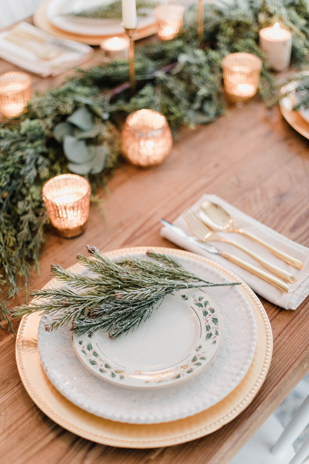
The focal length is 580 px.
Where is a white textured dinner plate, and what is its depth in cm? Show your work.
Position in the image: (167, 395)
Endpoints: (56, 388), (256, 338)
Apparent size = √((256 - 56)² + (388 - 338)²) = 206 px
True size ≈ 24.5 cm
Depth = focal length · true size / apparent size = 580 · 24.5 / 206 = 69.0 cm
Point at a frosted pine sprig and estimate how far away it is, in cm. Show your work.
Position in the image: (112, 292)
Endpoints: (12, 312), (240, 282)
Apparent size = √((240 - 12)² + (312 - 282)²) = 230 px
True size ≈ 29.5 cm
Depth = focal length · true size / apparent size = 580 · 29.5 / 230 = 74.4 cm
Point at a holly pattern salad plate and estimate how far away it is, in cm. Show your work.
Position in the image: (158, 344)
Endpoints: (88, 368), (220, 320)
Apparent size = √((220 - 88)² + (368 - 320)²) = 140 px
True size ≈ 17.3 cm
Depth = focal length · true size / apparent size = 580 · 17.3 / 140 = 71.7 cm
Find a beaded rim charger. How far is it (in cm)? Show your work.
Position in the image: (143, 430)
Endpoints: (30, 397), (267, 369)
Apparent size = √((267 - 30)² + (397 - 369)²) = 239 px
True size ≈ 28.0 cm
Depth = focal length · true size / apparent size = 580 · 28.0 / 239 = 67.9 cm
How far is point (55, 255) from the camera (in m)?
0.92
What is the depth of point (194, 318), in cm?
75.0
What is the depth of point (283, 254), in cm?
87.3
